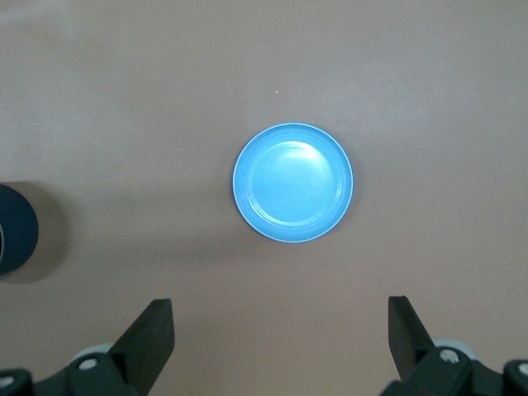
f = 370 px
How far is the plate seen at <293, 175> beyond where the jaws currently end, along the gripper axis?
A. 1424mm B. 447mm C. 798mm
B
